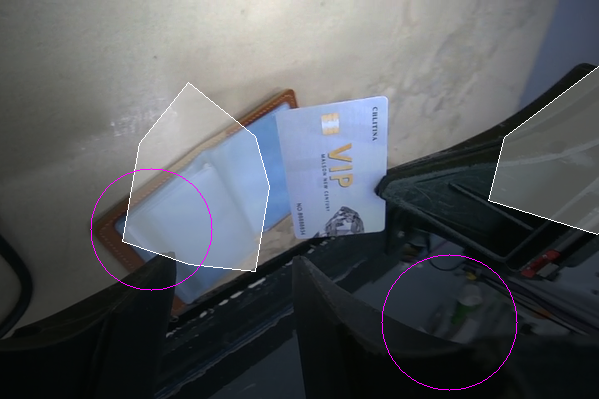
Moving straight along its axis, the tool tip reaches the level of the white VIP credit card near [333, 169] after 2.4 inches.
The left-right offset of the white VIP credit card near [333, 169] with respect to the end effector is 2.0 inches to the right.
